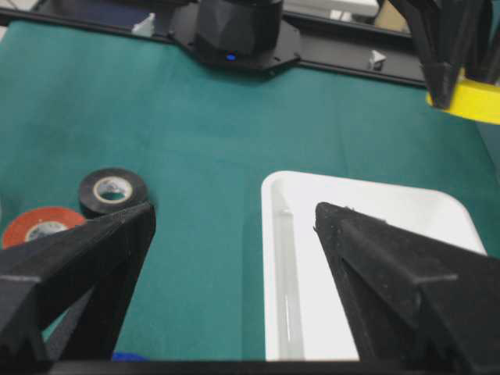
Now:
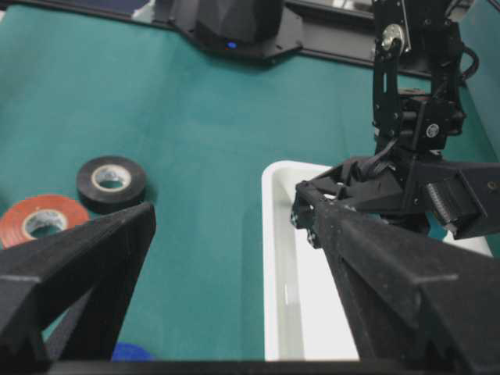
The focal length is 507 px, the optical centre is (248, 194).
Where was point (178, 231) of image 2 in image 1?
[179, 242]
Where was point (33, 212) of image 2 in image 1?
[35, 225]
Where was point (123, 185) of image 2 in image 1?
[124, 197]
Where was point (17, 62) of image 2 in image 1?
[19, 77]
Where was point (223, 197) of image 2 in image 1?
[223, 207]
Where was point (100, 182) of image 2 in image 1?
[102, 194]
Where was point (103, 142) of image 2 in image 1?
[104, 155]
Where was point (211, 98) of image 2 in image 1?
[210, 109]
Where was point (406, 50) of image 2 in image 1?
moved
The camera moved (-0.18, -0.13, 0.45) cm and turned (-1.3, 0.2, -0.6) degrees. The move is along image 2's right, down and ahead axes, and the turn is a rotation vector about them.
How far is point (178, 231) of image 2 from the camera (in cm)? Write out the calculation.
Same point in image 1: (179, 242)
Lens distortion: small
Corrected for the turn = (179, 242) rotated by (1.3, -0.2, 0.6) degrees = (177, 230)
Disparity in x = 177 − 178 = -1 px, too small to triangulate
Depth ≈ 46.8 cm
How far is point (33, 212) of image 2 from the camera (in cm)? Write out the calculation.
Same point in image 1: (35, 225)
Lens distortion: small
Corrected for the turn = (35, 225) rotated by (1.3, -0.2, 0.6) degrees = (33, 211)
Disparity in y = 211 − 212 = -1 px, too small to triangulate
Depth ≈ 43.1 cm
